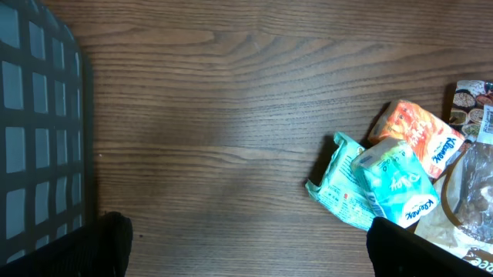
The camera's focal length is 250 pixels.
the orange packet side relative to gripper (left/right): right
